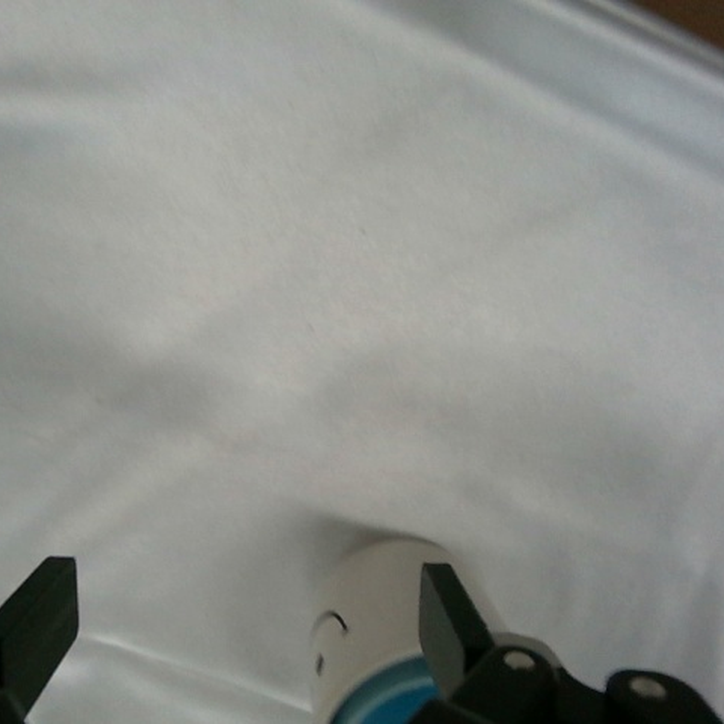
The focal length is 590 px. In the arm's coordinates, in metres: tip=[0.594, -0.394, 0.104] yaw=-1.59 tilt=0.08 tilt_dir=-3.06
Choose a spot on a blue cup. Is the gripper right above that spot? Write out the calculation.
Blue cup: pixel (404, 702)
Where the gripper would land: (262, 463)
Offset right in the picture ≈ 0.048 m
Offset up in the picture ≈ -0.051 m
Picture right, in the arm's axes = (cos(yaw), sin(yaw)) = (cos(-1.59), sin(-1.59)) = (-0.019, -1.000)
Picture up, in the arm's axes = (-sin(yaw), cos(yaw)) = (1.000, -0.019)
Move = offset right × picture right + offset up × picture up = 0.048 × (-0.019, -1.000) + (-0.051) × (1.000, -0.019) = (-0.052, -0.047) m
Goal = tip + move = (0.594, -0.394) + (-0.052, -0.047) = (0.542, -0.441) m
Distance to move = √((-0.052)² + (-0.047)²) = 0.070 m
Lined up (within 0.02 m)? 0.070 ≥ 0.02, so no
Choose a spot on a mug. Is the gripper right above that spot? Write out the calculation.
Mug: pixel (371, 619)
Where the gripper would land: (262, 463)
Offset right in the picture ≈ 0.043 m
Offset up in the picture ≈ -0.045 m
Picture right, in the arm's axes = (cos(yaw), sin(yaw)) = (cos(-1.59), sin(-1.59)) = (-0.019, -1.000)
Picture up, in the arm's axes = (-sin(yaw), cos(yaw)) = (1.000, -0.019)
Move = offset right × picture right + offset up × picture up = 0.043 × (-0.019, -1.000) + (-0.045) × (1.000, -0.019) = (-0.046, -0.042) m
Goal = tip + move = (0.594, -0.394) + (-0.046, -0.042) = (0.548, -0.436) m
Distance to move = √((-0.046)² + (-0.042)²) = 0.062 m
Lined up (within 0.02 m)? 0.062 ≥ 0.02, so no
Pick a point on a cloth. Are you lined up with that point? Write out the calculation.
Cloth: pixel (252, 227)
Where the gripper would land: (262, 463)
Offset right in the picture ≈ -0.001 m
Offset up in the picture ≈ 0.107 m
Picture right, in the arm's axes = (cos(yaw), sin(yaw)) = (cos(-1.59), sin(-1.59)) = (-0.019, -1.000)
Picture up, in the arm's axes = (-sin(yaw), cos(yaw)) = (1.000, -0.019)
Move = offset right × picture right + offset up × picture up = -0.001 × (-0.019, -1.000) + 0.107 × (1.000, -0.019) = (0.107, -0.001) m
Goal = tip + move = (0.594, -0.394) + (0.107, -0.001) = (0.701, -0.395) m
Distance to move = √(0.107² + (-0.001)²) = 0.107 m
Lined up (within 0.02 m)? 0.107 ≥ 0.02, so no
